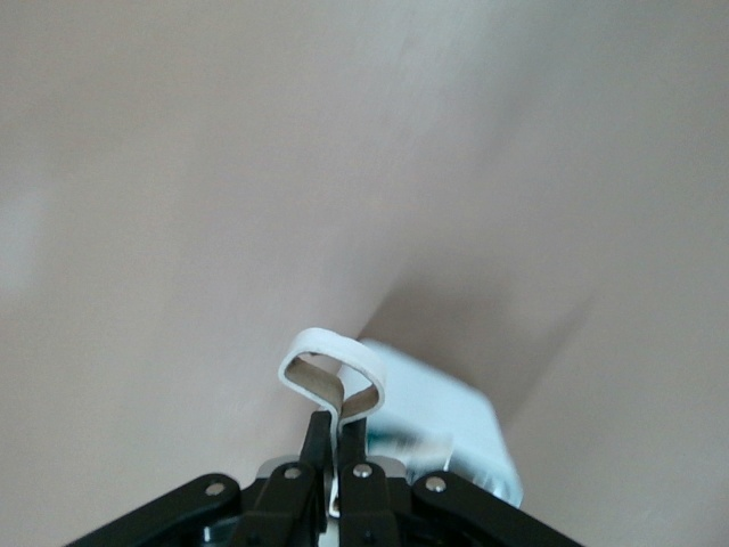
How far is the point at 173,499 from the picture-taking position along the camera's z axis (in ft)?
0.34

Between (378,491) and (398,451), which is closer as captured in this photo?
(378,491)

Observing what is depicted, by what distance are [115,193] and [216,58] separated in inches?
5.90

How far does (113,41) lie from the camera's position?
35.3 cm

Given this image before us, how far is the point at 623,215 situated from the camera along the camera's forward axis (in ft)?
1.14

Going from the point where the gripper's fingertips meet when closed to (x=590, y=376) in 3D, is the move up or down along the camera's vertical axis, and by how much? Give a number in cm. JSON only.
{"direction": "down", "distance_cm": 2.9}

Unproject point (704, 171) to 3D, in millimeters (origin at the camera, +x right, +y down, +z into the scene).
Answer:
(256, -79, 332)

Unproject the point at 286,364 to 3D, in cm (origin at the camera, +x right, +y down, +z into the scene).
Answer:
(-2.9, 3.2, 15.8)

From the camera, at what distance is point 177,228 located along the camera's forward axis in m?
0.39

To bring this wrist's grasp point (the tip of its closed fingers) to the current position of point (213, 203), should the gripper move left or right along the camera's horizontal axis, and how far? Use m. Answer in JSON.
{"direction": "left", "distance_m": 0.122}

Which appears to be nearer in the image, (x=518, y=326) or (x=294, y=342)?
(x=294, y=342)

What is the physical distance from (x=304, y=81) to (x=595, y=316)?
30.6cm

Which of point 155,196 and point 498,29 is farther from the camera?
point 155,196

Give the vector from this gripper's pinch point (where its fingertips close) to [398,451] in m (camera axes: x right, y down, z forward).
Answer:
(0.030, 0.048, 0.104)

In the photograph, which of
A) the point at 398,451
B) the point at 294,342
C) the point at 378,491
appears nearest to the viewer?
the point at 378,491

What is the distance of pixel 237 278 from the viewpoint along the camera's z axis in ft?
1.30

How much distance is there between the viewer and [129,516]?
99mm

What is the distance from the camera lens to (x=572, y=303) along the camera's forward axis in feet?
1.21

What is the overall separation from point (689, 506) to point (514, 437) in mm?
174

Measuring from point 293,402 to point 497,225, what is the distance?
0.817 feet

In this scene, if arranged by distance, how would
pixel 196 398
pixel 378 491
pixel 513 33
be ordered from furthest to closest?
pixel 196 398
pixel 513 33
pixel 378 491

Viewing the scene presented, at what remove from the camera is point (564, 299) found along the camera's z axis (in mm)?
369

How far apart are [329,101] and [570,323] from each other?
270mm

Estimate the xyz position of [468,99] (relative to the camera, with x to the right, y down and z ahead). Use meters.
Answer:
(0.078, -0.135, 0.337)

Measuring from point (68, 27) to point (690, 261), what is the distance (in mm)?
536

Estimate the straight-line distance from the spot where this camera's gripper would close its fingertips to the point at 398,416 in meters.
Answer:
0.13

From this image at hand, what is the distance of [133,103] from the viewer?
0.36 metres
